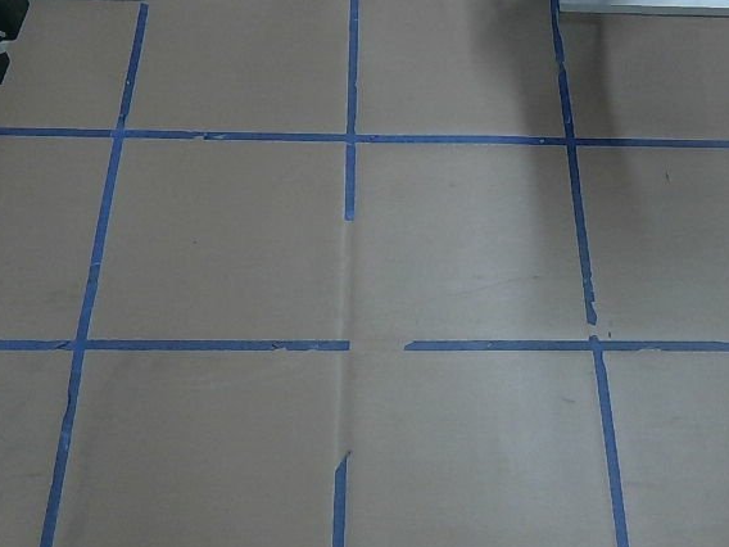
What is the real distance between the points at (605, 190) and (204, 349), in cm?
44.1
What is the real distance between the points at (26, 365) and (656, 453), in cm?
58.7
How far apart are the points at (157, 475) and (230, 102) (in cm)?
40.7
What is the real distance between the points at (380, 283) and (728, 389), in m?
0.349
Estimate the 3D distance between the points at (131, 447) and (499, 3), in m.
0.648
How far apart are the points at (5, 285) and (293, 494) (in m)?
0.351
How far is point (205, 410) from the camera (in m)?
0.815
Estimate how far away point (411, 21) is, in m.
1.057
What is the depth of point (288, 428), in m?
0.811
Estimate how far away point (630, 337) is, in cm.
86.9
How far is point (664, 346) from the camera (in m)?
0.868
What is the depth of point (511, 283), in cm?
89.1
